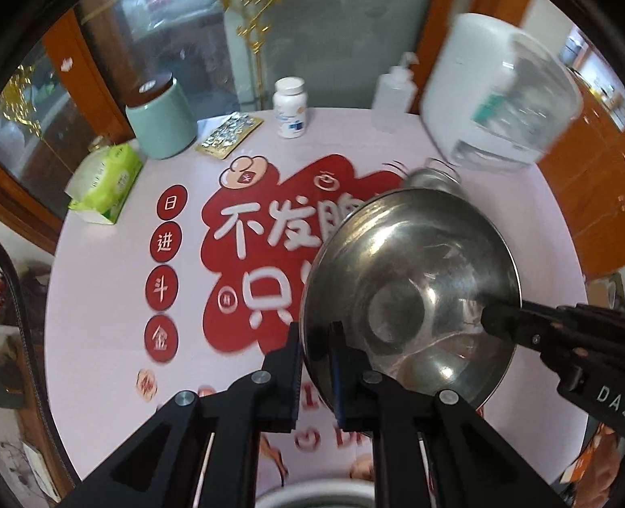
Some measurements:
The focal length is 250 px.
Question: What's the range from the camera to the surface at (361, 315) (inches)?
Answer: The surface at (361, 315) sits about 5.5 in away.

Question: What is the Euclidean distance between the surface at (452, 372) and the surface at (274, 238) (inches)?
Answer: About 10.1 in apart.

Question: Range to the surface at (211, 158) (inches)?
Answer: That's 14.6 in.

